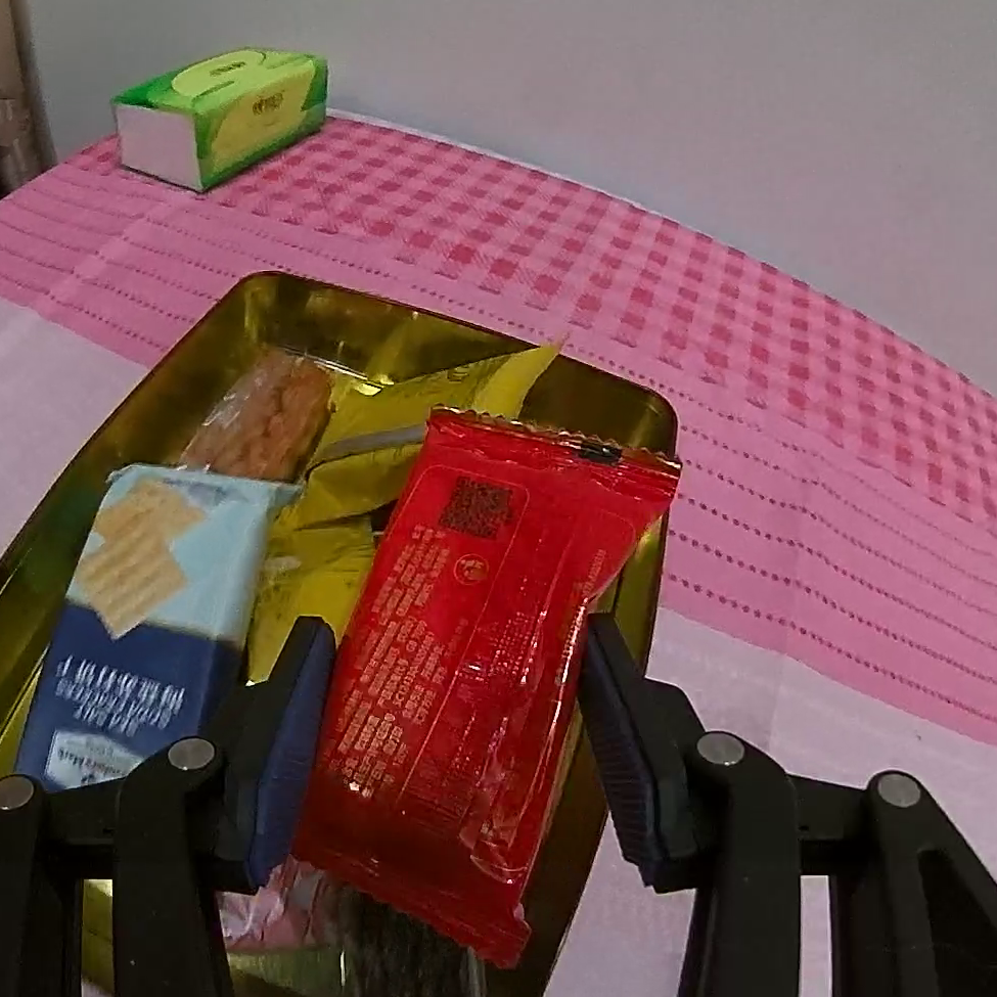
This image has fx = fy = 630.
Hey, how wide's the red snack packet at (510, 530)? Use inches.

about 1.7 in

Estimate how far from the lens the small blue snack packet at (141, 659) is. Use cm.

about 14.4 cm

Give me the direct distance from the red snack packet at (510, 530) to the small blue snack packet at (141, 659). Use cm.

about 10.1 cm

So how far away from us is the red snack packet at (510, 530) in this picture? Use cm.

about 12.8 cm

